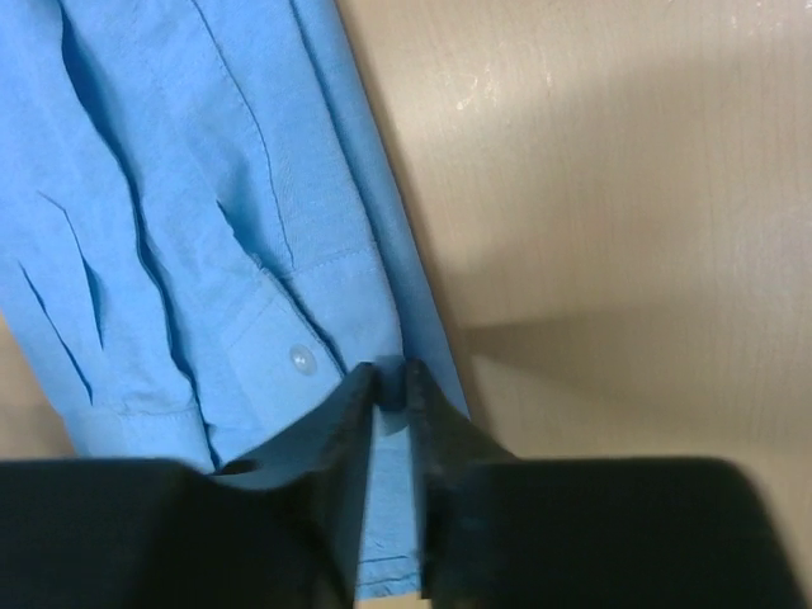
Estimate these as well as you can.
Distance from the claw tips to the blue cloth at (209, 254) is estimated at 0.087 m.
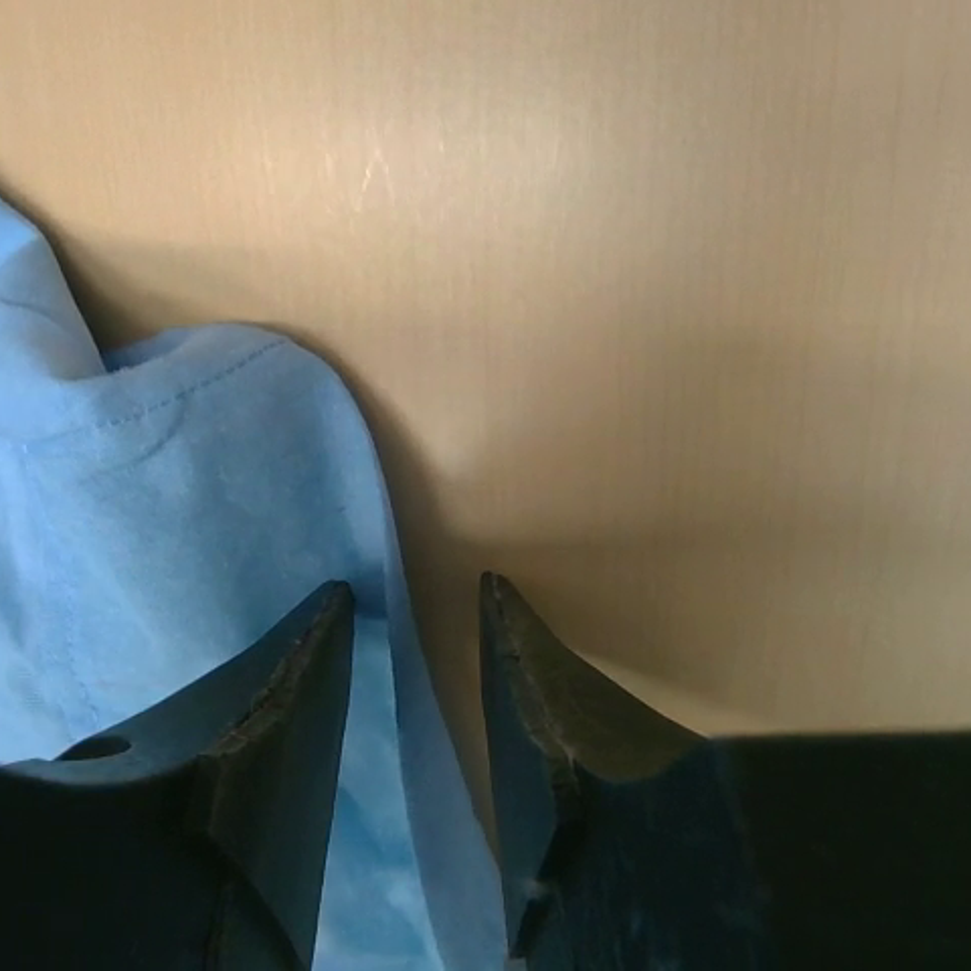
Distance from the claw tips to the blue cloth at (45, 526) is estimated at 0.074 m.
